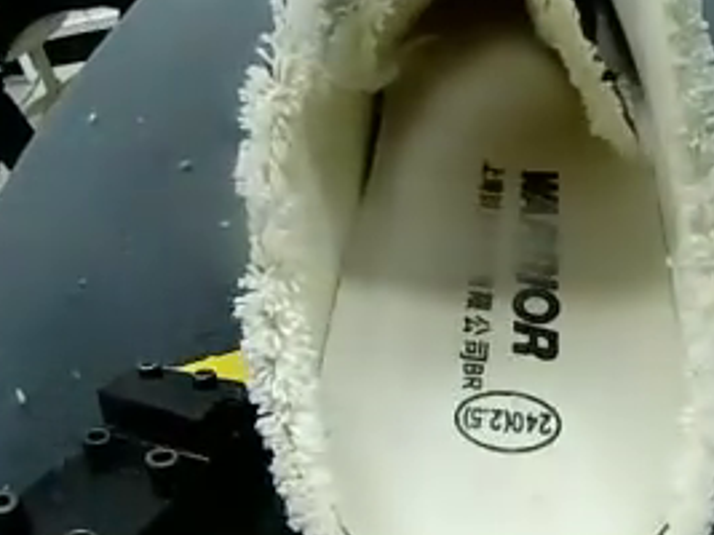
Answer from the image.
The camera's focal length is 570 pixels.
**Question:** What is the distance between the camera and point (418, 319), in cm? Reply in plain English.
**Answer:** Seen from the camera, point (418, 319) lies at a depth of 10.1 centimeters.

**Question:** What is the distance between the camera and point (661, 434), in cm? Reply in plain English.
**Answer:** Seen from the camera, point (661, 434) lies at a depth of 7.6 centimeters.

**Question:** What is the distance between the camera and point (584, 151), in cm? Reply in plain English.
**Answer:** Seen from the camera, point (584, 151) lies at a depth of 10.9 centimeters.

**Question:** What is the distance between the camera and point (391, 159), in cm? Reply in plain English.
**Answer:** Seen from the camera, point (391, 159) lies at a depth of 12.1 centimeters.

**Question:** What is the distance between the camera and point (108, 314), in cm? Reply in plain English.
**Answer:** Seen from the camera, point (108, 314) lies at a depth of 15.4 centimeters.

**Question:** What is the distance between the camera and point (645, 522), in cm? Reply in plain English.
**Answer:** Seen from the camera, point (645, 522) lies at a depth of 6.9 centimeters.

